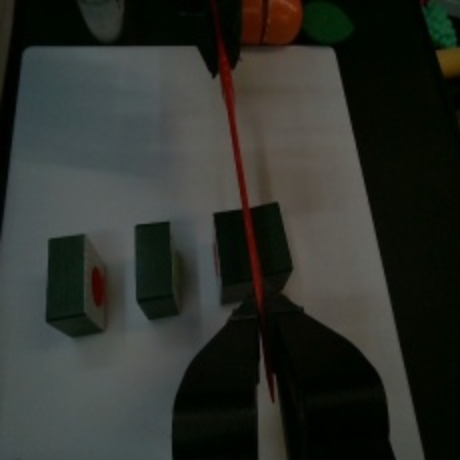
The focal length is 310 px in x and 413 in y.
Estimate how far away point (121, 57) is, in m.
0.257
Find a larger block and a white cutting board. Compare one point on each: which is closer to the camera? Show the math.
Larger block: pixel (75, 287), depth ≈ 16.1 cm
White cutting board: pixel (109, 141), depth ≈ 23.1 cm
Depths: 16.1 < 23.1
Closer: larger block
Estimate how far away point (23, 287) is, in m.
0.192
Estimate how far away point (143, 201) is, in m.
0.219
